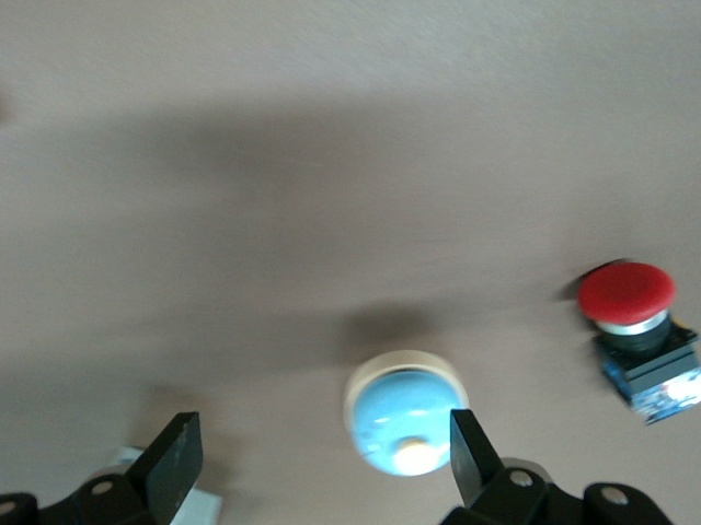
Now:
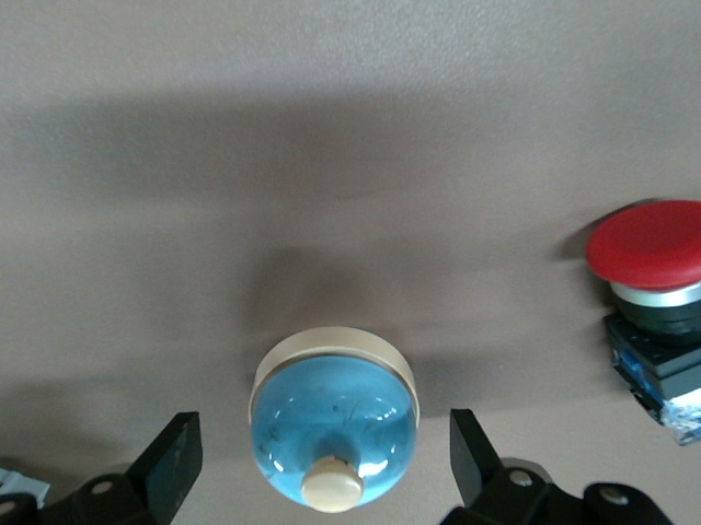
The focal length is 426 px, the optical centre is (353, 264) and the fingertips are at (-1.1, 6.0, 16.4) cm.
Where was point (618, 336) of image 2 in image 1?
[602, 351]
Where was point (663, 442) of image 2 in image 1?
[639, 425]
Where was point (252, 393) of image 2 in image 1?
[351, 397]
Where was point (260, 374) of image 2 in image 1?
[356, 384]
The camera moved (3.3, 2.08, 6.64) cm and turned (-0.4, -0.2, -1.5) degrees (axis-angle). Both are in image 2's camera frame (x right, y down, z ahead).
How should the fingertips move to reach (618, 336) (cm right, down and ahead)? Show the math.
Match in image 1: (602, 351)
Lens distortion: small
Without the rotation = (602, 351) rotated by (0.4, 0.2, 1.5) degrees = (601, 355)
Parallax in y = 355 − 336 = 19 px
Pixels from centre = 355 − 264 = 91 px
Depth = (focal length × move down − pixels from centre × move ahead) ÷ parallax = (426 × 2.08 − 91 × 6.64) ÷ 19 = (886.08 − 604.24) ÷ 19 = 281.84 ÷ 19 = 14.8 cm
Right of the camera = (x − centre x) × depth ÷ focal length = (618 − 353) × 14.8 ÷ 426 = 9.2 cm
Down from the camera = (y − centre y) × depth ÷ focal length = (336 − 264) × 14.8 ÷ 426 = 2.5 cm
From the fingertips = (right, down, depth) − fingertips = (9.2, 2.5, 14.8) − (-1.1, 6.0, 16.4) = (10.3, -3.5, -1.6) cm
If I closed now, would that point be between the fingertips? no
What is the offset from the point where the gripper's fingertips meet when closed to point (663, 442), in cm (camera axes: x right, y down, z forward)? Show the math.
Match in image 1: (639, 425)
Lens distortion: small
Without the rotation = (639, 425) rotated by (0.4, 0.2, 1.5) degrees = (636, 429)
Parallax in x = 636 − 663 = -27 px
Pixels from centre = 636 − 353 = 283 px
Depth = (focal length × move right − pixels from centre × move ahead) ÷ parallax = (426 × 3.3 − 283 × 6.64) ÷ (-27) = (1405.8 − 1879.12) ÷ (-27) = -473.32 ÷ (-27) = 17.5 cm
Right of the camera ≈ 13.0 cm
Down from the camera ≈ 7.4 cm
From the fingertips = (right, down, depth) − fingertips = (13.0, 7.4, 17.5) − (-1.1, 6.0, 16.4) = (14.1, 1.4, 1.1) cm
If I closed now, would that point be between the fingertips? no
